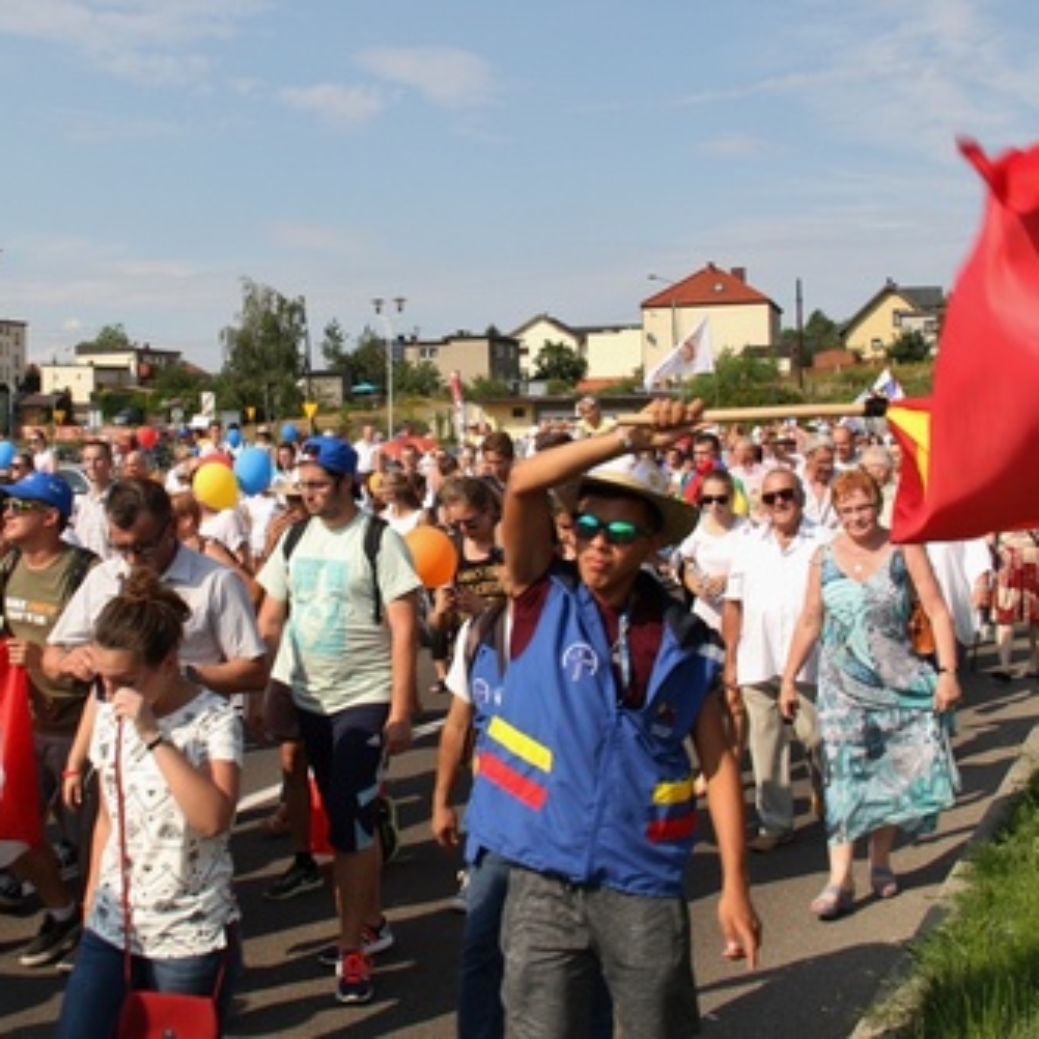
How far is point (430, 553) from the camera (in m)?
7.820
